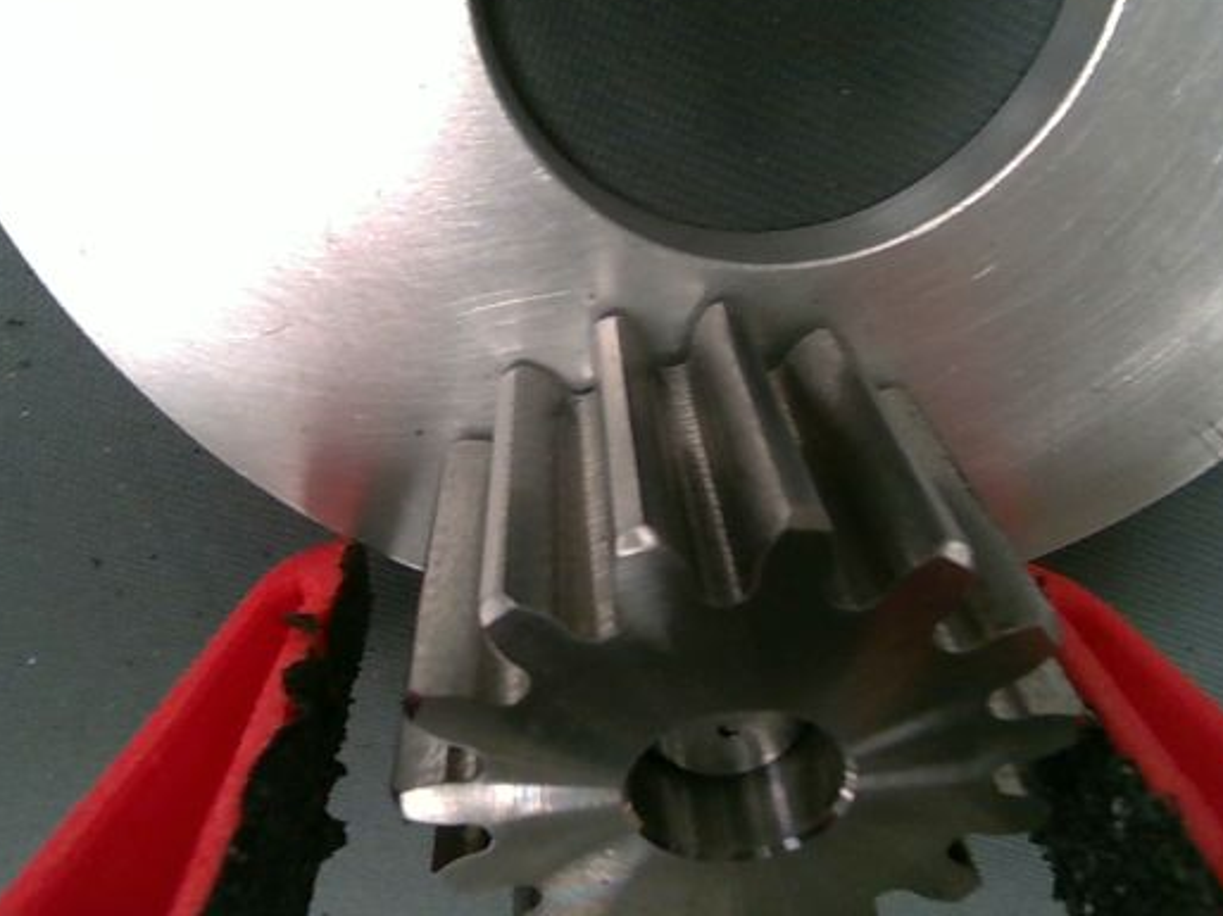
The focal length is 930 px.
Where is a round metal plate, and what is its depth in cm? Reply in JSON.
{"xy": [182, 10], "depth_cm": 6.5}
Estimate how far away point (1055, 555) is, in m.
0.113
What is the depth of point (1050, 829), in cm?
7.7
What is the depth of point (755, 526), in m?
0.061
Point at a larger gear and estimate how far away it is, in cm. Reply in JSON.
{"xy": [731, 664], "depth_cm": 6.4}
